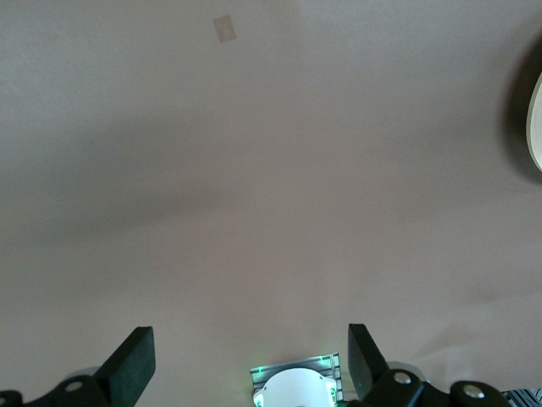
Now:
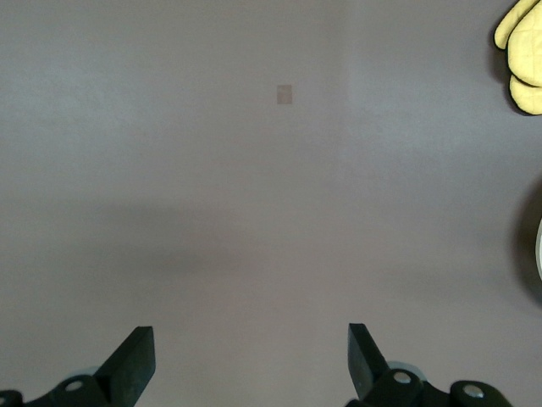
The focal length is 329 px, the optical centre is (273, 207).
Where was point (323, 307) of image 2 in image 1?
[324, 239]
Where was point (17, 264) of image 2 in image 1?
[18, 281]
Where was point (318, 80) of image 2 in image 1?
out of view
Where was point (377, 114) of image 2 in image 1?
[337, 23]
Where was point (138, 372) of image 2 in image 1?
on the gripper
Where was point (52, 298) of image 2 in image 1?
[67, 300]
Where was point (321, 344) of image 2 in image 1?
[330, 271]
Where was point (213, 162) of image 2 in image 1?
[171, 129]
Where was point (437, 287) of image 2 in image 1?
[431, 191]
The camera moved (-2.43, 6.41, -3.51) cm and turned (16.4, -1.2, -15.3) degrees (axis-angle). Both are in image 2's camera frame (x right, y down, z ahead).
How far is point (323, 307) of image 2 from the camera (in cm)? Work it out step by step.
Same point in image 1: (324, 239)
Lens distortion: small
With the camera's turn undone = (324, 239) rotated by (-16.4, 1.2, 15.3) degrees = (311, 354)
Disparity in y = 354 − 307 = 47 px
Pixels from centre = 354 − 207 = 147 px
Depth = (focal length × move down − pixels from centre × move ahead) / disparity = (329 × 6.41 − 147 × (-3.51)) / 47 = (2108.89 − (-515.97)) / 47 = 2624.86 / 47 = 55.8 cm
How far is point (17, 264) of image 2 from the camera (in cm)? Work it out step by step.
Same point in image 1: (18, 281)
Lens distortion: small
With the camera's turn undone = (18, 281) rotated by (-16.4, 1.2, 15.3) degrees = (-15, 308)
Disparity in y = 308 − 264 = 44 px
Pixels from centre = 308 − 207 = 101 px
Depth = (focal length × move down − pixels from centre × move ahead) / disparity = (329 × 6.41 − 101 × (-3.51)) / 44 = (2108.89 − (-354.51)) / 44 = 2463.4 / 44 = 56.0 cm
